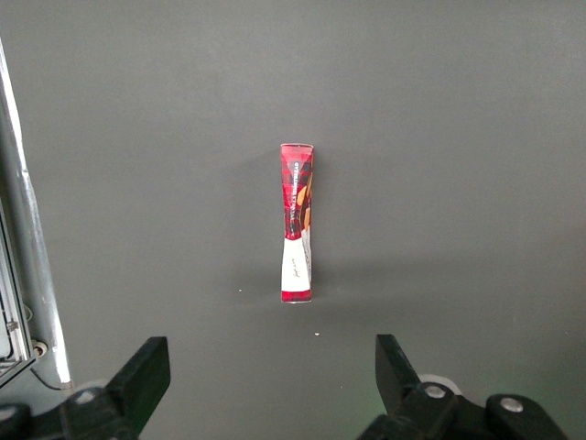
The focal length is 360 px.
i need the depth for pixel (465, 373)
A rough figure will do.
It's 63 cm away.

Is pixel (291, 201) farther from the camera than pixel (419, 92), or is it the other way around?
That's pixel (419, 92).

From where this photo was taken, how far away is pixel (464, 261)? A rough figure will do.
59 cm or so.

